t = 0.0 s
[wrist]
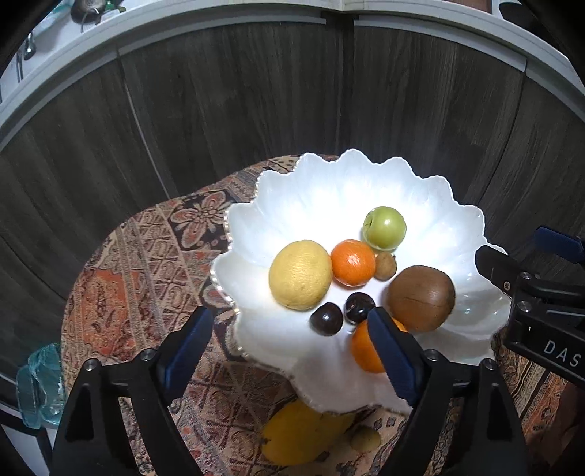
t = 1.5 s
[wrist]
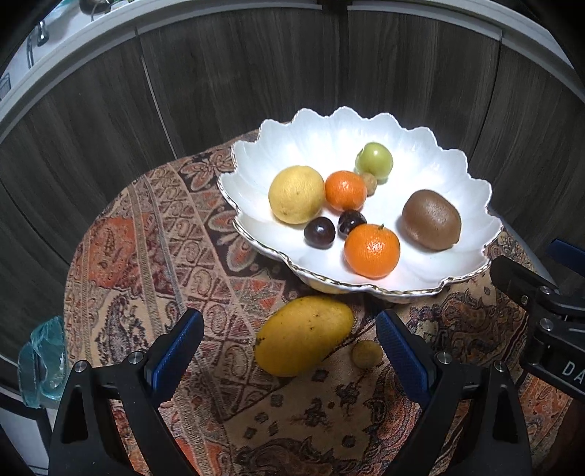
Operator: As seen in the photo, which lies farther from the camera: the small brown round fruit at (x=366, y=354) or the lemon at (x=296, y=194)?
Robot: The lemon.
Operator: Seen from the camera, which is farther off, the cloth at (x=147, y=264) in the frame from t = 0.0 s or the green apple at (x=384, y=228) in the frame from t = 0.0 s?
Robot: The cloth.
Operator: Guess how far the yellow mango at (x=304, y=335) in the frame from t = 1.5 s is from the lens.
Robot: 0.140 metres.
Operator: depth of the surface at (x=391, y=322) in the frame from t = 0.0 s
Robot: 0.092 metres.
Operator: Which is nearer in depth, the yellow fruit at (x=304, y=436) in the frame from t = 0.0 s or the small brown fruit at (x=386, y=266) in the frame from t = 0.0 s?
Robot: The yellow fruit.
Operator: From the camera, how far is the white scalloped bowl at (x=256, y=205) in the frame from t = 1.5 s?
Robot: 0.210 metres.
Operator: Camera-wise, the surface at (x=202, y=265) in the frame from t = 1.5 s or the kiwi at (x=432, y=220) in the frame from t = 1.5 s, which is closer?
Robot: The kiwi at (x=432, y=220) in the frame from t = 1.5 s.
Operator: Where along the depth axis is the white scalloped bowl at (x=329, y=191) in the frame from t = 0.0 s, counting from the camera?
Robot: 0.268 metres.
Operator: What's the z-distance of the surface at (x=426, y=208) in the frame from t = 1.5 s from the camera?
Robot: 0.173 metres.
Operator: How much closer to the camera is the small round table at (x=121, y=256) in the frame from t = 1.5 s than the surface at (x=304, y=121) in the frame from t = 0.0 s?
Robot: 0.232 metres.
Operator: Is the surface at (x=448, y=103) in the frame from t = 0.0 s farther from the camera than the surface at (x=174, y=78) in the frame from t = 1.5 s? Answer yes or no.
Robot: No.
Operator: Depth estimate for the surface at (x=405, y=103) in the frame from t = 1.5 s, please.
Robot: 0.351 metres.
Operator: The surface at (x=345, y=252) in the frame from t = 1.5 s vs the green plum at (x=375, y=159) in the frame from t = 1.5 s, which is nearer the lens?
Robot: The surface at (x=345, y=252) in the frame from t = 1.5 s.
